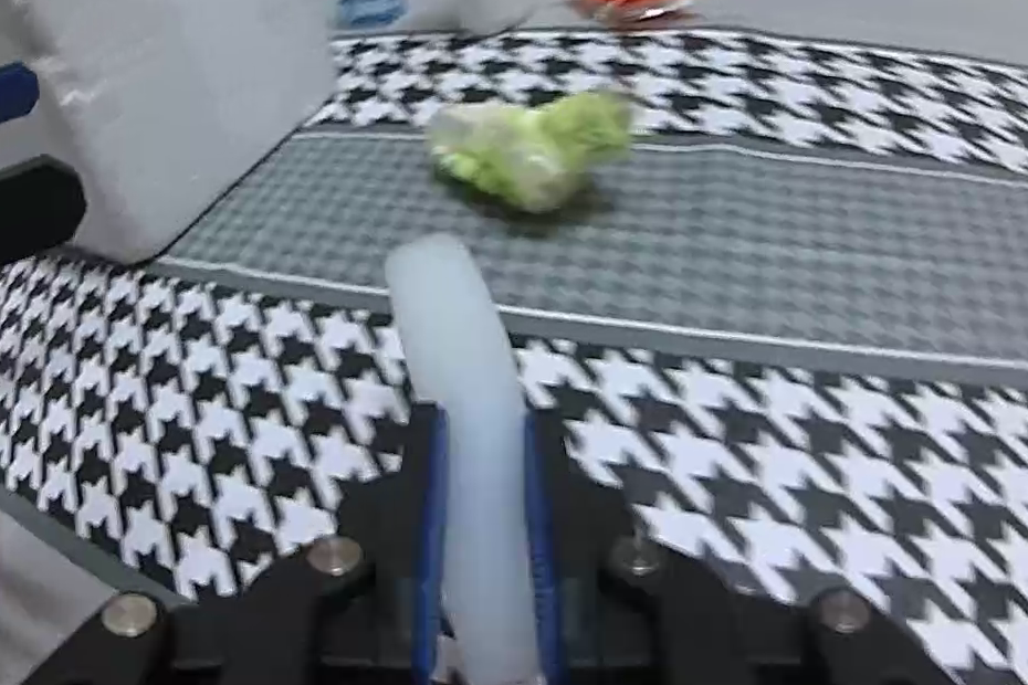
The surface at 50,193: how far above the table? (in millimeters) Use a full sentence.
The surface at 50,193 is 111 millimetres above the table.

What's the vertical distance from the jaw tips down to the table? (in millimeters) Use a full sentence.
To bring its tips level with the table, the hand must descend 50 millimetres.

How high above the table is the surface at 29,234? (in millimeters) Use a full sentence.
Relative to the table, the height of the surface at 29,234 is 107 millimetres.

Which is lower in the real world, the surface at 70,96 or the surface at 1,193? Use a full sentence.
Of the surface at 70,96 and the surface at 1,193, the surface at 70,96 is lower.

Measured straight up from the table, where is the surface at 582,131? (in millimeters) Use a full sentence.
Measured up from the table, the surface at 582,131 is at 38 millimetres.

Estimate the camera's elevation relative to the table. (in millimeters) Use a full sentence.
The lens's height over the table is 159 millimetres.

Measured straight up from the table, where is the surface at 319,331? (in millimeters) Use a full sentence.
Measured up from the table, the surface at 319,331 is at 0 millimetres.

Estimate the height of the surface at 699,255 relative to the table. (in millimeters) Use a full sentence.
Measured up from the table, the surface at 699,255 is at 0 millimetres.

